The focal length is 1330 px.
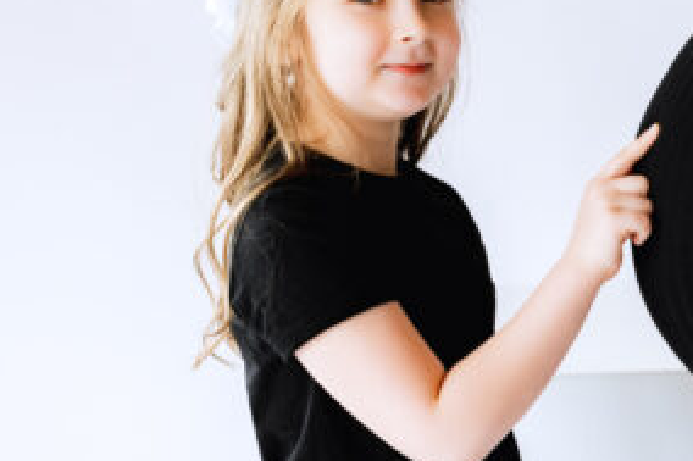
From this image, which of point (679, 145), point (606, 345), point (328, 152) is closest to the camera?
point (679, 145)

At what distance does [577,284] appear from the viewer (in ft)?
3.10

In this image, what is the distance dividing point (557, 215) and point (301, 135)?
0.81 meters

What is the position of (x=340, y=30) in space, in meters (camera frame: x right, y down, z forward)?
(0.00, -0.16, 1.06)

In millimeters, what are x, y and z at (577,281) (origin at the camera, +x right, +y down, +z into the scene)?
(164, 36, 944)

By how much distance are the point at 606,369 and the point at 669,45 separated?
1.69 ft

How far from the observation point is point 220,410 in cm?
189

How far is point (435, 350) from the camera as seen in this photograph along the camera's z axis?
110 cm

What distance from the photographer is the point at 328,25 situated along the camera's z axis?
1064mm

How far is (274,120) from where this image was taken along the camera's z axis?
3.65 feet

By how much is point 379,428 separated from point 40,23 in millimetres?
1100

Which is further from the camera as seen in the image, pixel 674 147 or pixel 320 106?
pixel 320 106

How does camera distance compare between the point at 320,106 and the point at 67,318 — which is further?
the point at 67,318

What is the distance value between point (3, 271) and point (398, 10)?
40.8 inches

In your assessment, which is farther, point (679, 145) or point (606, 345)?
point (606, 345)

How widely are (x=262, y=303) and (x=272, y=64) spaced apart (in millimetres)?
207

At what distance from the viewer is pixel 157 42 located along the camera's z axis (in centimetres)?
189

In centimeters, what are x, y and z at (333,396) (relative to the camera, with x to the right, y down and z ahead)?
(-1, 13, 104)

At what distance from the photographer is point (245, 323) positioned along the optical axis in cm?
108

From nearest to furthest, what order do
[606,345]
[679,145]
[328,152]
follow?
[679,145] < [328,152] < [606,345]

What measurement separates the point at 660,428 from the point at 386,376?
574mm

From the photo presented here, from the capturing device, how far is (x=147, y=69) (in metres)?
1.90

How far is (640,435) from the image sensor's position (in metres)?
1.47
